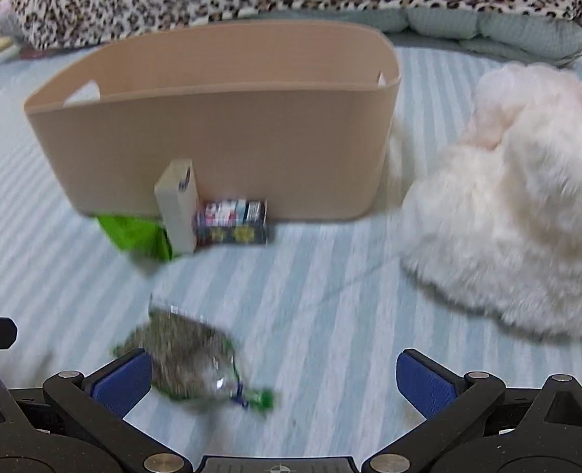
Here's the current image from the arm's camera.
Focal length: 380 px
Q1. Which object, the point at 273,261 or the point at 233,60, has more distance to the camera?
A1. The point at 233,60

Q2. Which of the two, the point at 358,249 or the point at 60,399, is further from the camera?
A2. The point at 358,249

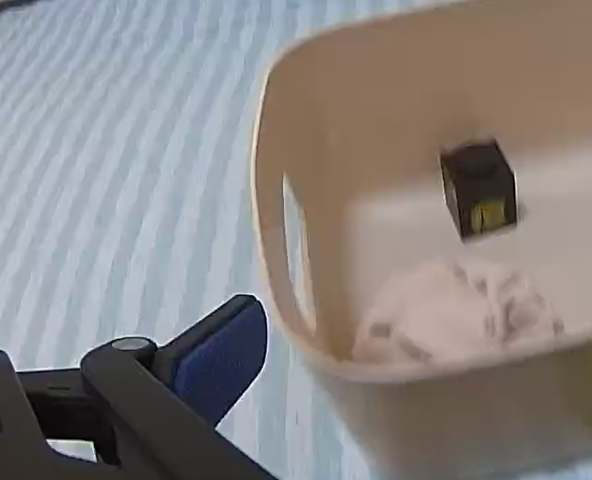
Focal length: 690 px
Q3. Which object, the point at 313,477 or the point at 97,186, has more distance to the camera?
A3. The point at 97,186

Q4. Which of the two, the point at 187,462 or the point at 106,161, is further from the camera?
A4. The point at 106,161

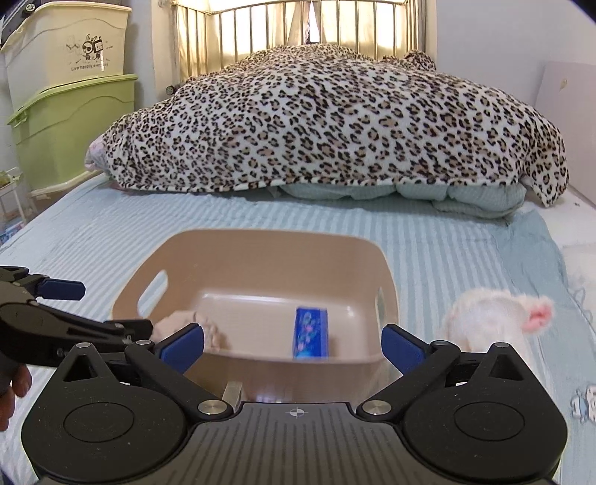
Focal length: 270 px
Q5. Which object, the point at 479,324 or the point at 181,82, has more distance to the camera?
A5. The point at 181,82

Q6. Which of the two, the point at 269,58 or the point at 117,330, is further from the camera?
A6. The point at 269,58

